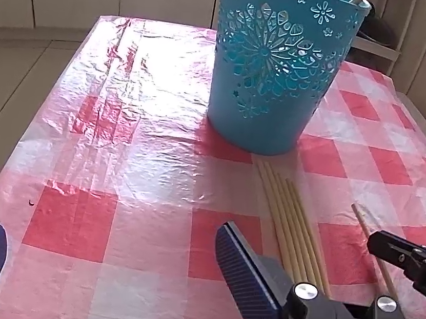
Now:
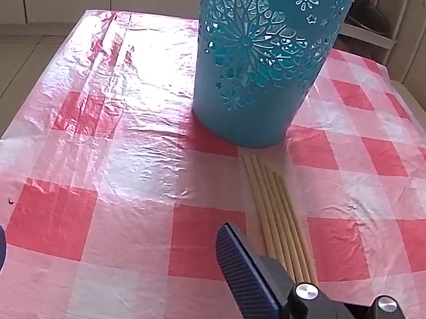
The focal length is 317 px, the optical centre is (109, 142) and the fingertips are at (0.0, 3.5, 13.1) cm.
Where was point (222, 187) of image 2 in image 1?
[237, 193]
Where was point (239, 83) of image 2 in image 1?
[256, 92]
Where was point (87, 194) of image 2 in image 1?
[107, 197]
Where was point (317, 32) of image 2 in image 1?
[332, 44]
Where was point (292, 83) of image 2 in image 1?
[307, 93]
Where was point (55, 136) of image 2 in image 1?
[73, 140]
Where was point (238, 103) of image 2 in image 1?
[254, 111]
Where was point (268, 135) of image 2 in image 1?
[281, 143]
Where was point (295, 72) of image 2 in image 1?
[310, 82]
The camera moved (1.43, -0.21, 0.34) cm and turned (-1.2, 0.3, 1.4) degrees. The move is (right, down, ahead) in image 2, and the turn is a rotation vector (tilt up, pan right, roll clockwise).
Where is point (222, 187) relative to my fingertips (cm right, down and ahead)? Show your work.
Same point in image 1: (237, 193)
Lens distortion: too large to triangulate
Depth by eye ≈ 23.1 cm
Right of the camera ≈ 8.7 cm
Down from the camera ≈ 3.5 cm
Offset = (right, down, depth) - fingertips = (8.7, 3.5, 23.1) - (0.0, 3.5, 13.1) = (8.7, 0.0, 10.0) cm
Between the fingers? no
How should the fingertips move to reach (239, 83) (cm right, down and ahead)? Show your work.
Same point in image 1: (256, 92)
Lens distortion: too large to triangulate
Depth by eye ≈ 22.6 cm
Right of the camera ≈ 10.0 cm
Down from the camera ≈ -4.5 cm
Offset = (right, down, depth) - fingertips = (10.0, -4.5, 22.6) - (0.0, 3.5, 13.1) = (10.0, -8.0, 9.5) cm
Between the fingers? no
